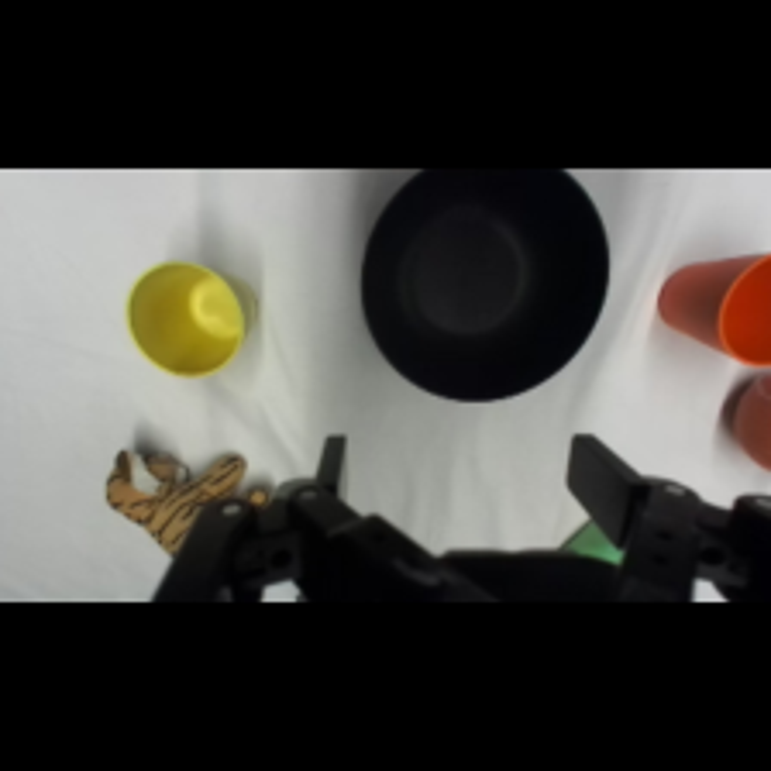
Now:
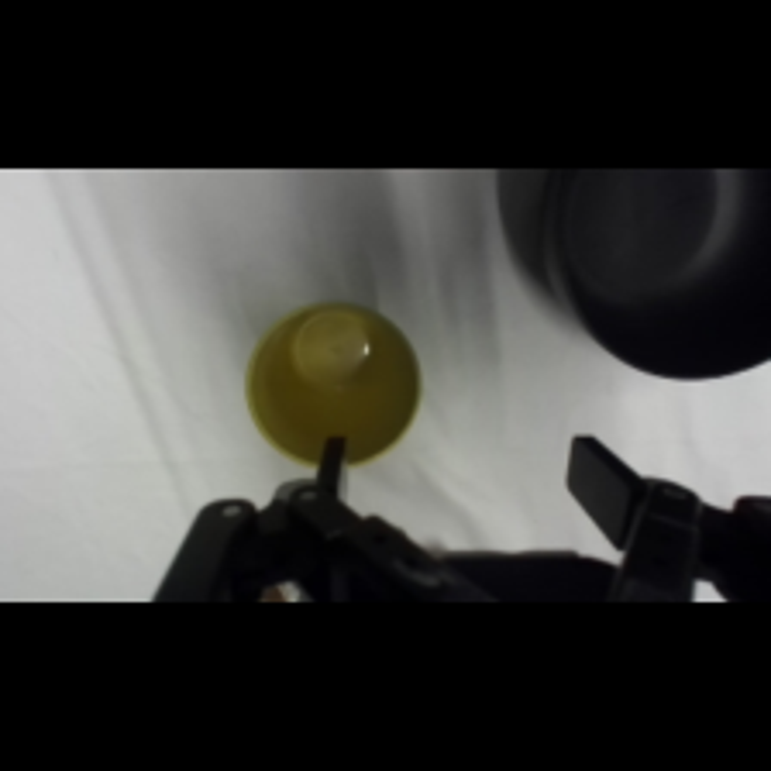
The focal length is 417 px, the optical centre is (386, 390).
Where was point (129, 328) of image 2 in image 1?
[85, 244]
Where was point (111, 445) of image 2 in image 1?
[49, 322]
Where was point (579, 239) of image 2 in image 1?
[418, 282]
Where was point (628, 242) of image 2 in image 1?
[452, 295]
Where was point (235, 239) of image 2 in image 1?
[176, 207]
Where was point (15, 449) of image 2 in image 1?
out of view
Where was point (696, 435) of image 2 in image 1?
[480, 453]
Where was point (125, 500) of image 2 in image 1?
[47, 366]
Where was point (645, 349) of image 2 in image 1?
[428, 368]
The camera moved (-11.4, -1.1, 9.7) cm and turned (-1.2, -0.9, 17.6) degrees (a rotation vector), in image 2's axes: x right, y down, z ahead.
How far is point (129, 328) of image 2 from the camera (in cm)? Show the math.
Same point in image 1: (85, 244)
Lens distortion: small
Corrected for the turn = (85, 244) rotated by (1.2, 0.9, -17.6) degrees = (62, 333)
Disparity in x = 62 − 129 = -67 px
Pixels from centre = 62 − 386 = -324 px
Depth = (focal length × move right − pixels from centre × move ahead) ÷ disparity = (417 × (-11.4) − (-324) × 9.7) ÷ (-67) = (-4753.8 − (-3142.8)) ÷ (-67) = -1611 ÷ (-67) = 24.0 cm
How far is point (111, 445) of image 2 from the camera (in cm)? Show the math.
Same point in image 1: (49, 322)
Lens distortion: small
Corrected for the turn = (49, 322) rotated by (1.2, 0.9, -17.6) degrees = (53, 417)
Disparity in x = 53 − 111 = -58 px
Pixels from centre = 53 − 386 = -333 px
Depth = (focal length × move right − pixels from centre × move ahead) ÷ disparity = (417 × (-11.4) − (-333) × 9.7) ÷ (-58) = (-4753.8 − (-3230.1)) ÷ (-58) = -1523.7 ÷ (-58) = 26.3 cm
